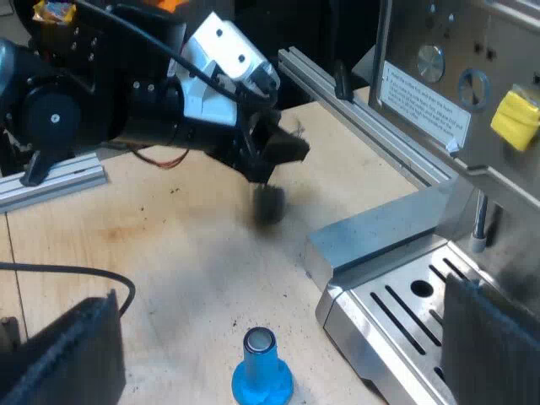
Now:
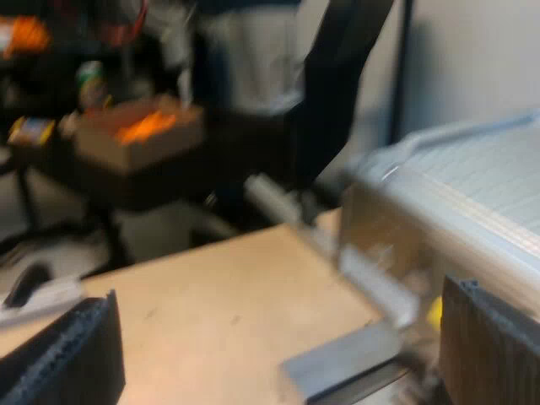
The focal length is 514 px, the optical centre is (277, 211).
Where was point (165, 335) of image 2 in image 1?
[189, 212]
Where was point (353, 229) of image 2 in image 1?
[391, 39]
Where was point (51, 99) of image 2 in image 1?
out of view
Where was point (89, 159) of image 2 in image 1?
hidden
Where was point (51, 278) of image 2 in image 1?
[72, 156]
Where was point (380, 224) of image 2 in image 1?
[426, 21]
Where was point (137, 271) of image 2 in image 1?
[159, 151]
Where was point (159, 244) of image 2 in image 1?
hidden
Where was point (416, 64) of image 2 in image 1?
out of view
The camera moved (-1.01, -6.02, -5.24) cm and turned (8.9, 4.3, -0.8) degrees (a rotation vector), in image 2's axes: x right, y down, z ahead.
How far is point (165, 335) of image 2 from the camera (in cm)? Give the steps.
Match in image 1: (189, 212)
Lens distortion: small
Without the rotation = (189, 212) rotated by (-8.9, -4.3, 0.8) degrees = (147, 292)
Disparity in y = 292 - 335 = -43 px
Pixels from centre = 292 - 211 = 81 px
Depth = (focal length * move down - pixels from centre * move ahead) / disparity = (514 * (-6.02) - 81 * (-5.24)) / (-43) = (-3094.28 - (-424.44)) / (-43) = -2669.84 / (-43) = 62.1 cm
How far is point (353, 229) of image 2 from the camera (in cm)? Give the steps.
Match in image 1: (391, 39)
Lens distortion: small
Without the rotation = (391, 39) rotated by (-8.9, -4.3, 0.8) degrees = (349, 127)
Disparity in y = 127 - 229 = -102 px
Pixels from centre = 127 - 211 = -84 px
Depth = (focal length * move down - pixels from centre * move ahead) / disparity = (514 * (-6.02) - (-84) * (-5.24)) / (-102) = (-3094.28 - 440.16) / (-102) = -3534.44 / (-102) = 34.7 cm
